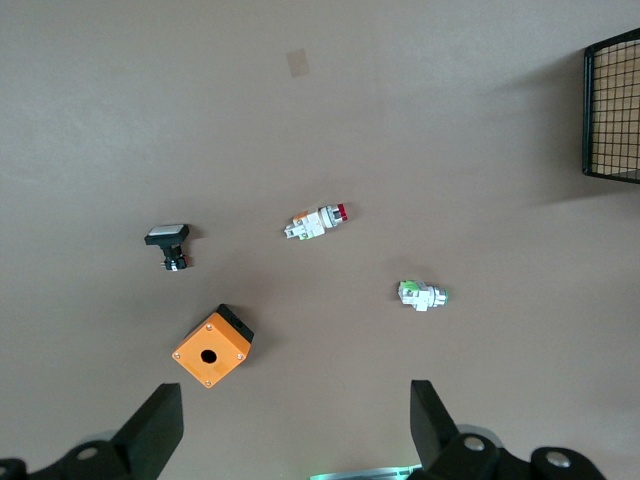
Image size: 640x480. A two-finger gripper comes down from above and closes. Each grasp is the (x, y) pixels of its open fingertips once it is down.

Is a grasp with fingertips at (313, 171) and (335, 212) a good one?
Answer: No

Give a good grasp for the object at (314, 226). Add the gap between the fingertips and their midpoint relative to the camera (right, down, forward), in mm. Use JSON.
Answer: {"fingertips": [[309, 202], [322, 236]], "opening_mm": 50, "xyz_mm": [-10, -33, 524]}

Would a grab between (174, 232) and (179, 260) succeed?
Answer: No

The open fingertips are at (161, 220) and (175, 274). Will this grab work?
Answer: Yes

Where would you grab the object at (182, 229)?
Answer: [[155, 262], [191, 217]]

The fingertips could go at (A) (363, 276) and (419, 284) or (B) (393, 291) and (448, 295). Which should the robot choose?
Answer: B

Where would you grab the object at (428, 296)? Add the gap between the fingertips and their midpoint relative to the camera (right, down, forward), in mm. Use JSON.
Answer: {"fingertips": [[404, 312], [436, 270]], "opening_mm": 77, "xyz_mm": [138, 68, 553]}

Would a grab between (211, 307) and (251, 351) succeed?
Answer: Yes

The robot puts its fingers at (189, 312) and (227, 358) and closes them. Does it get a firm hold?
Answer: No

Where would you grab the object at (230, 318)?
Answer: [[208, 310], [251, 350]]

